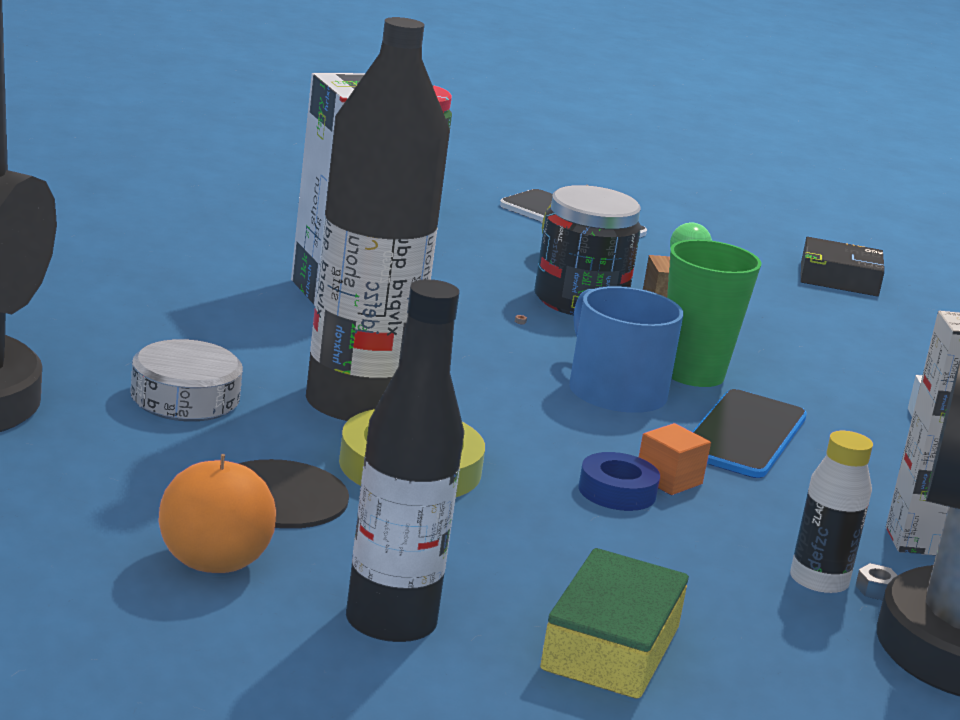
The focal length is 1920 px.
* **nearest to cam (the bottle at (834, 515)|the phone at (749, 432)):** the bottle
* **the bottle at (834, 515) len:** 0.12 m
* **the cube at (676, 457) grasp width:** 0.05 m
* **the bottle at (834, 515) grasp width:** 0.04 m
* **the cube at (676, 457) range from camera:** 1.46 m
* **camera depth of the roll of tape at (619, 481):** 1.44 m
